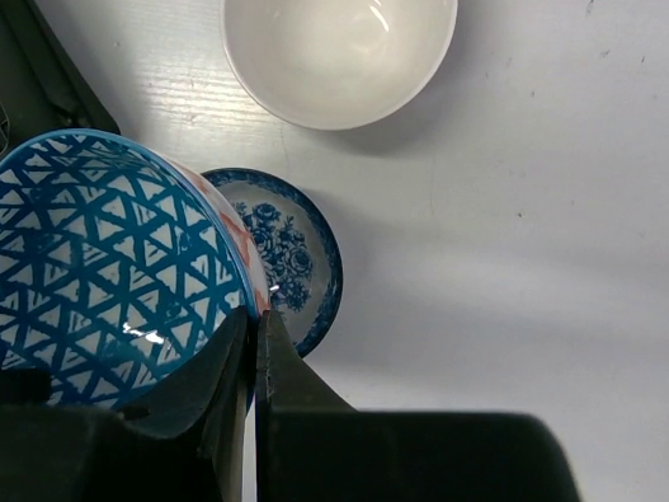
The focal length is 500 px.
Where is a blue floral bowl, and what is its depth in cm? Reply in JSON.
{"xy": [290, 229], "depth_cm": 30.9}
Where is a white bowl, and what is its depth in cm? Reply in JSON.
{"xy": [334, 38], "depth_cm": 29.9}
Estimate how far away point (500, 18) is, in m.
0.286
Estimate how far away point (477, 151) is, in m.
0.300
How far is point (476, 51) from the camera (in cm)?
29.1
